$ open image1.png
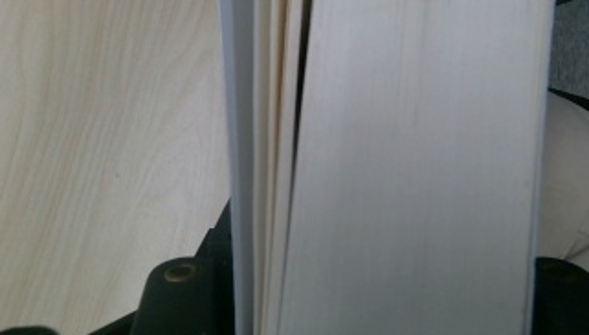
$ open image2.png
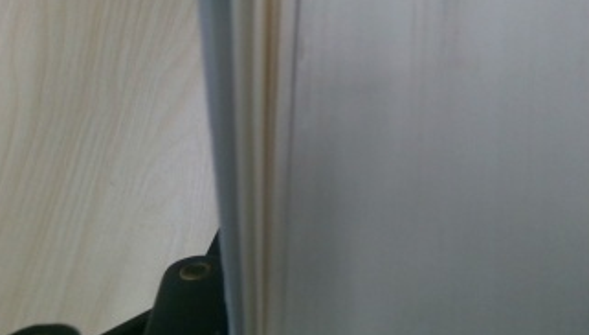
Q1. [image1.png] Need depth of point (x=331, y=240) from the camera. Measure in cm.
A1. 6.2 cm.

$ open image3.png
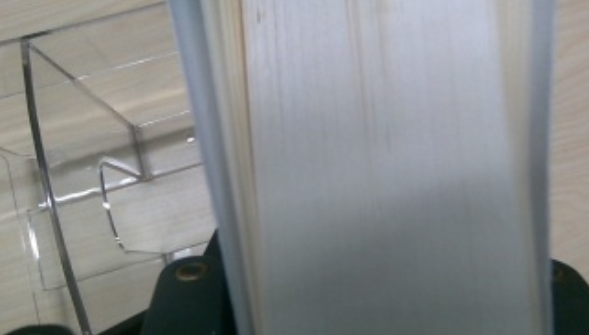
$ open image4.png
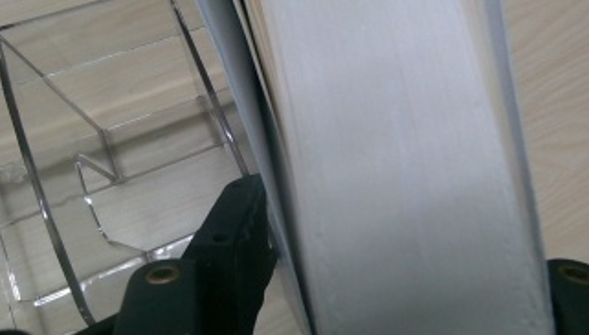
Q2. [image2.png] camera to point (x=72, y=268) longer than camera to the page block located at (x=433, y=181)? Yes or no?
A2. Yes.

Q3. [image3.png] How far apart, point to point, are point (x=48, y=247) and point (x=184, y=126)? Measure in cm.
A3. 12.5 cm.

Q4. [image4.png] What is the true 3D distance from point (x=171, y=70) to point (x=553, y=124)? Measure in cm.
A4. 32.2 cm.

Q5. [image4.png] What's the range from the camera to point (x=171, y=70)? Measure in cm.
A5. 31.6 cm.

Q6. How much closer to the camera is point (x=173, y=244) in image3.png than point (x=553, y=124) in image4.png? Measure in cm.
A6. 5.4 cm.

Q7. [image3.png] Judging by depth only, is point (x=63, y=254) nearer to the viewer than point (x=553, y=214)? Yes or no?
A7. Yes.

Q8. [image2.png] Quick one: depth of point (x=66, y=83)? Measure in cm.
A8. 28.3 cm.

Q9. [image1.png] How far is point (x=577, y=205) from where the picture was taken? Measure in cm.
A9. 36.1 cm.

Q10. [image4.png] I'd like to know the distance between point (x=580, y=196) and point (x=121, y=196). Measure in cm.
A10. 36.3 cm.

